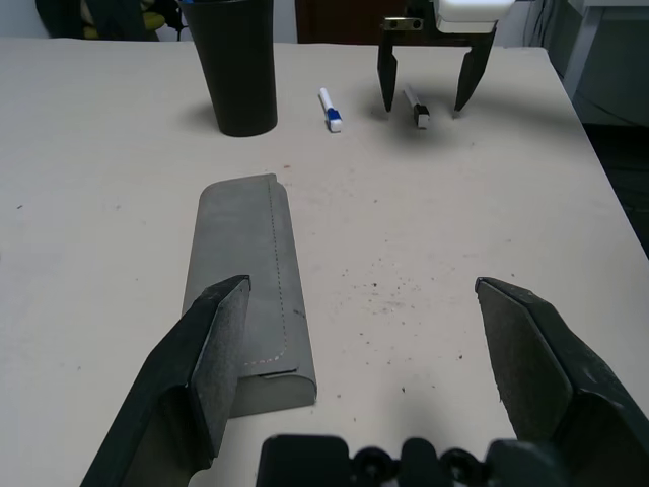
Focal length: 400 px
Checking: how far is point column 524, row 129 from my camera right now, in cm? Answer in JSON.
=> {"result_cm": 35.5}
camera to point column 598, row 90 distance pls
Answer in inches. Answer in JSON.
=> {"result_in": 62.6}
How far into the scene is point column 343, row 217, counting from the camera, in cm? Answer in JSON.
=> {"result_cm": 26.7}
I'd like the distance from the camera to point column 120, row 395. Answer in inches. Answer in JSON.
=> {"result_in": 6.8}
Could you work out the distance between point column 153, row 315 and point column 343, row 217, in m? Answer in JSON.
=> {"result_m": 0.131}
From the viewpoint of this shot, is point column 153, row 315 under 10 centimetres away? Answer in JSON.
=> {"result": false}
